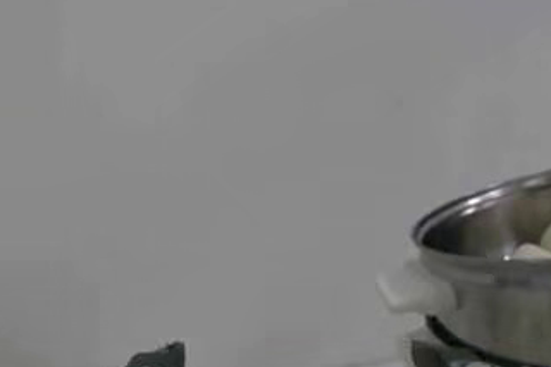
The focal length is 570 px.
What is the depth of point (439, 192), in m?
0.710
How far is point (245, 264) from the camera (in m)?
0.735
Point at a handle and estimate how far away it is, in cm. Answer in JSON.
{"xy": [415, 292], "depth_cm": 39.9}
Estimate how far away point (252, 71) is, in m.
0.689
